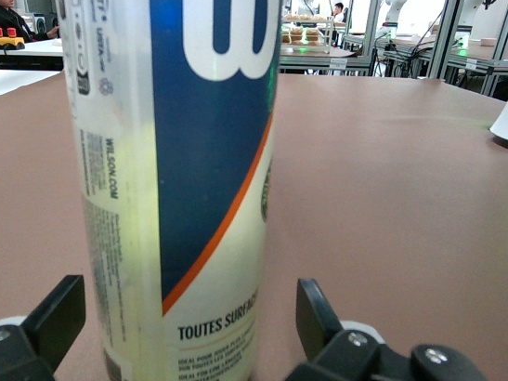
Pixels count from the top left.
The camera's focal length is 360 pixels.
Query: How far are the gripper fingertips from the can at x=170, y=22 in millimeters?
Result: Roughly 122 millimetres
